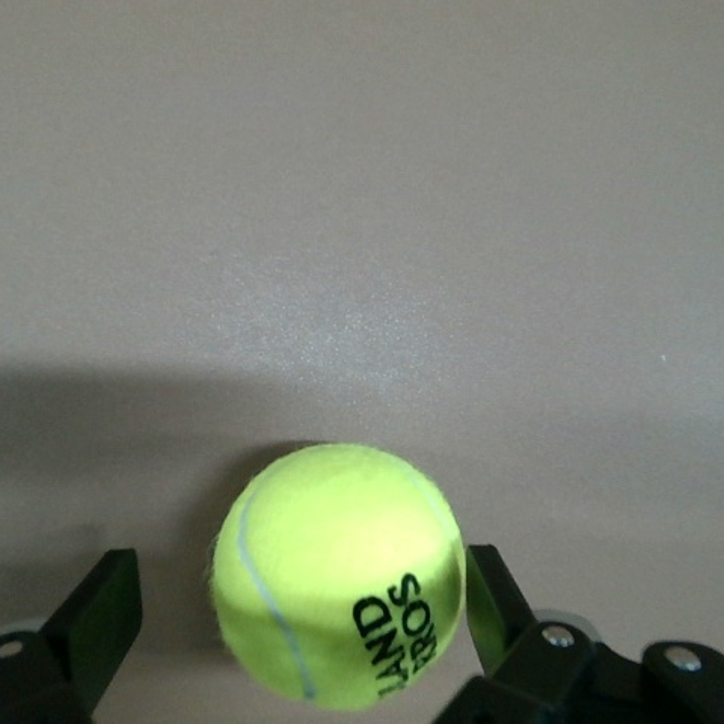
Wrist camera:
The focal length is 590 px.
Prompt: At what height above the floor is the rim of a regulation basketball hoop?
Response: 10 feet (about 3.05 metres)

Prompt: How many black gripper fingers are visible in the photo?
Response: Two

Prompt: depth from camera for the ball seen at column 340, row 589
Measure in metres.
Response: 0.128

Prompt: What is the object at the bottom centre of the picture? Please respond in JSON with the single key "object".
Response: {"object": "tennis ball"}

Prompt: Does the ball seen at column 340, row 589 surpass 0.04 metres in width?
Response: yep

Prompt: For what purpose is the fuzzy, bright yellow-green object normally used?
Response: It is normally used for playing tennis.

